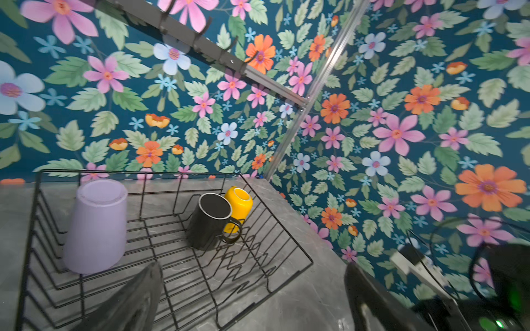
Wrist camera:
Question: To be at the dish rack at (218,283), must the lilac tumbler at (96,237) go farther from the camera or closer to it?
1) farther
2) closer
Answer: 1

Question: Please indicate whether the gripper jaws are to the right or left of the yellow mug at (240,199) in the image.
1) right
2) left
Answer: 1

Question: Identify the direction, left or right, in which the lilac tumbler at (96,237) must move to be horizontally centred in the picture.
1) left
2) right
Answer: 2

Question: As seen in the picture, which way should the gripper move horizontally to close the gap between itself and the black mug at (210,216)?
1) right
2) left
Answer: 2

